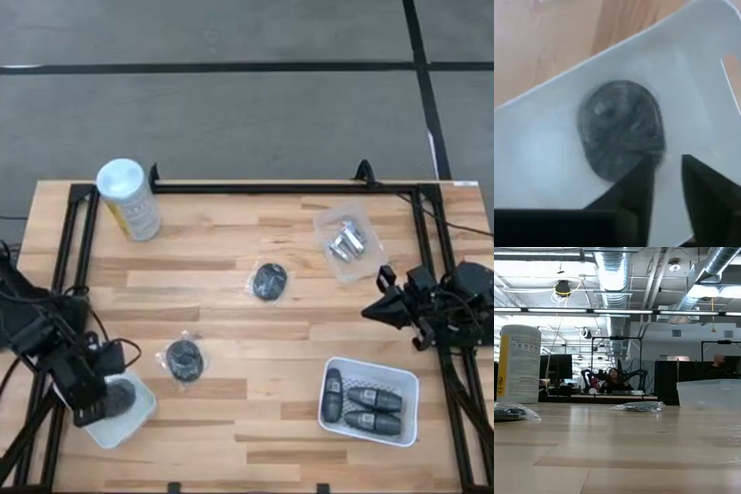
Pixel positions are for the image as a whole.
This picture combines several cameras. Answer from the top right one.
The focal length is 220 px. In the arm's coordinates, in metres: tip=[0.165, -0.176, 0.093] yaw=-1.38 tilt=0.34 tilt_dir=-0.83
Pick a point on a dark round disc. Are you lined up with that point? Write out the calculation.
Dark round disc: pixel (621, 130)
Where the gripper would land: (628, 126)
Offset right in the picture ≈ -0.006 m
Offset up in the picture ≈ -0.004 m
Picture right, in the arm's axes = (cos(yaw), sin(yaw)) = (cos(-1.38), sin(-1.38)) = (0.190, -0.982)
Picture up, in the arm's axes = (-sin(yaw), cos(yaw)) = (0.982, 0.190)
Move = offset right * picture right + offset up * picture up = -0.006 * (0.190, -0.982) + (-0.004) * (0.982, 0.190) = (-0.005, 0.005) m
Target = tip + move = (0.165, -0.176) + (-0.005, 0.005) = (0.160, -0.171) m
Length of the move = sqrt((-0.005)^2 + 0.005^2) = 0.007 m
Lined up (within 0.02 m)? 0.007 < 0.02, so yes
